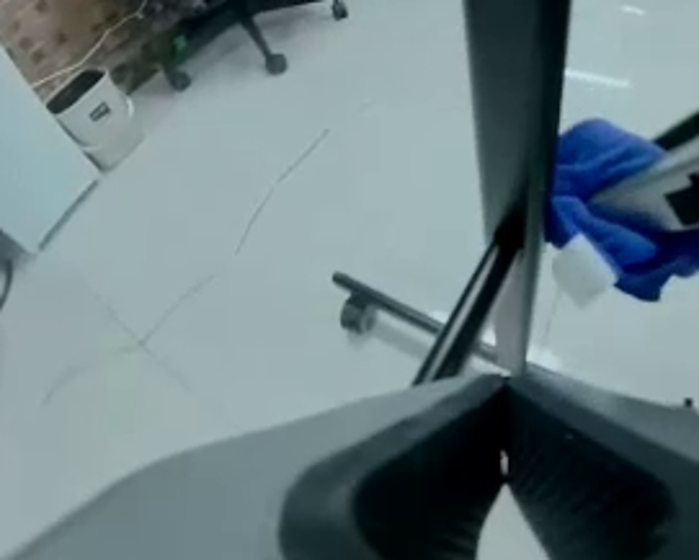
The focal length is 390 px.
In camera coordinates, the spot at pixel (161,210) has a depth of 90 cm.
The distance from the camera to the spot at pixel (413,45) exceeds that to the spot at pixel (202,349) by 27 cm.
From the camera's viewpoint, the farther of the spot at pixel (171,176) and the spot at pixel (230,228) is the spot at pixel (171,176).
When the spot at pixel (269,120) and the spot at pixel (210,45) are compared by camera distance, the farther is the spot at pixel (210,45).
Taking depth into account, the spot at pixel (230,228) and the spot at pixel (269,120) are 32 cm apart.
Between the spot at pixel (202,349) and the spot at pixel (161,210), the distance is 38 cm.
